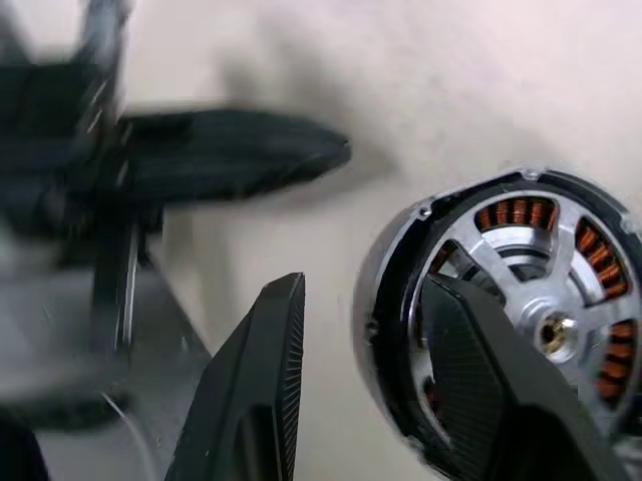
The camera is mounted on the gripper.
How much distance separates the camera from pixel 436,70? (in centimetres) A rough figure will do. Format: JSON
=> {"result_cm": 17}
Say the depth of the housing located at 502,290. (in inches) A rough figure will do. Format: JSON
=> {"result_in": 4}
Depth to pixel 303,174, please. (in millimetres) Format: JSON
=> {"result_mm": 132}
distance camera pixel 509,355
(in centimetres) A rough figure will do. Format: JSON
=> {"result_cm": 6}
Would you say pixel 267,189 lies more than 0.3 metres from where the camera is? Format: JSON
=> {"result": false}
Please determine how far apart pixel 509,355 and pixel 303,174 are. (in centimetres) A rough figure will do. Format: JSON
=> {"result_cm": 9}
